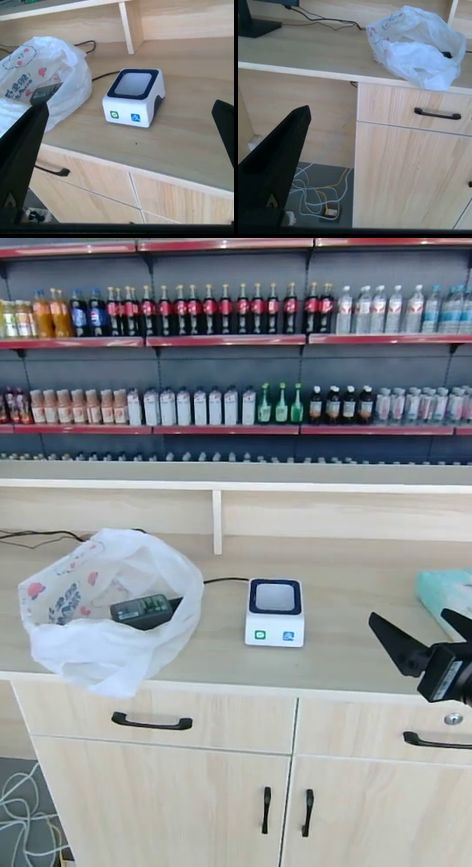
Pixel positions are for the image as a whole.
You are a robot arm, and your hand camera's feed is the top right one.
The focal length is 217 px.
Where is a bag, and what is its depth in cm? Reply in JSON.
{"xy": [416, 45], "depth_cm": 47.5}
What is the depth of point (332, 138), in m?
1.30
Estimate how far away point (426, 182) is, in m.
0.75
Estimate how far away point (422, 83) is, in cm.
47.9
